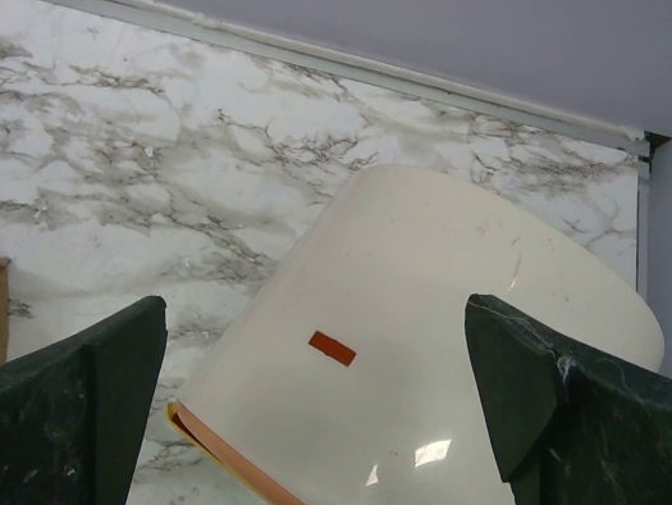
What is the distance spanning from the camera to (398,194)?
0.258 metres

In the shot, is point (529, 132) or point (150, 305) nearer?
point (150, 305)

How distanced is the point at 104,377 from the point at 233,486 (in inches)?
13.82

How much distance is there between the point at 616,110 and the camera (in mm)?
562

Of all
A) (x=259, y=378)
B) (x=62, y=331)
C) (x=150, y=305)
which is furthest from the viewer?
(x=62, y=331)

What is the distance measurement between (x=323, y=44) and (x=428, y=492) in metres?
0.494

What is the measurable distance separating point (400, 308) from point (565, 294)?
0.077 meters

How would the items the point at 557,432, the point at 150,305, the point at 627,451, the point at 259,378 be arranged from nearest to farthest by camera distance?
the point at 627,451
the point at 557,432
the point at 150,305
the point at 259,378

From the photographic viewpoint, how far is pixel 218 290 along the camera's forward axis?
465 millimetres

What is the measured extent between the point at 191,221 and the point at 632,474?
1.494 ft

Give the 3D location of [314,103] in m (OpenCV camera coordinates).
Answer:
(-0.023, -0.160, 0.538)

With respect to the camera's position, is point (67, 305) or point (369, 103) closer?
point (67, 305)

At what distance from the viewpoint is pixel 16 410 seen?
0.078m

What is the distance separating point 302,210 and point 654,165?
43.8 cm

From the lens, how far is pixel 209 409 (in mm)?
223

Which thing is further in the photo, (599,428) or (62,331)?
(62,331)

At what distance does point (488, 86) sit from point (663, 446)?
0.565 metres

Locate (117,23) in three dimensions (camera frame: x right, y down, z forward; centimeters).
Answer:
(-24.0, -25.1, 54.4)

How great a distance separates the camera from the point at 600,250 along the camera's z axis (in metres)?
0.519

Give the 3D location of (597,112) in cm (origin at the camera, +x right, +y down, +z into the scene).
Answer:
(30.0, -16.1, 57.0)

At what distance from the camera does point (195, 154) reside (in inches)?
19.87

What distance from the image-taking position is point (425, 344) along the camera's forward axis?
0.707ft

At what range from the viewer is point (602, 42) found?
0.485m
